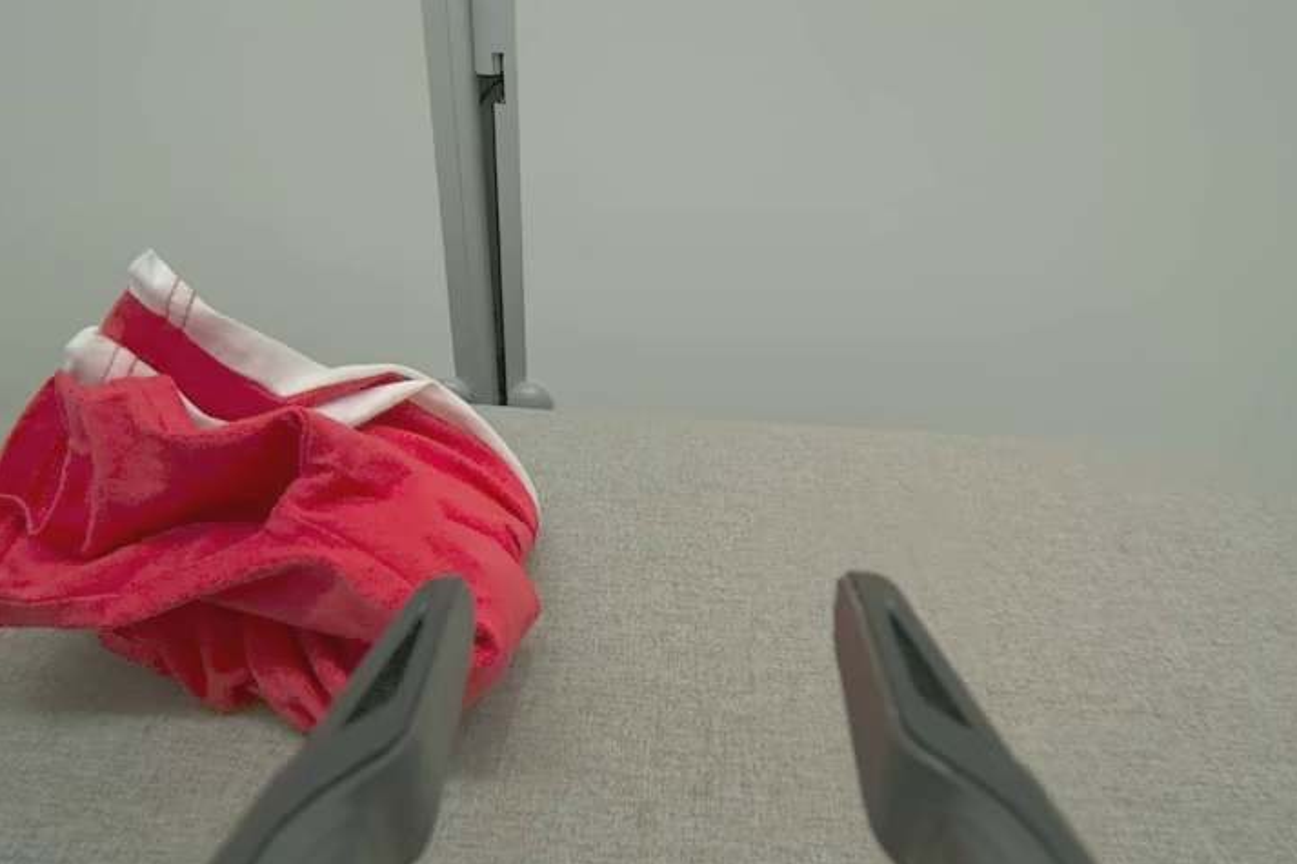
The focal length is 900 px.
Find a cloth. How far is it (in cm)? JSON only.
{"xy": [228, 492], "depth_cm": 22.9}
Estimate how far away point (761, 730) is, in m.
0.258
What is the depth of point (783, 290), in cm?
75.4
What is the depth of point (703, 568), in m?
0.329
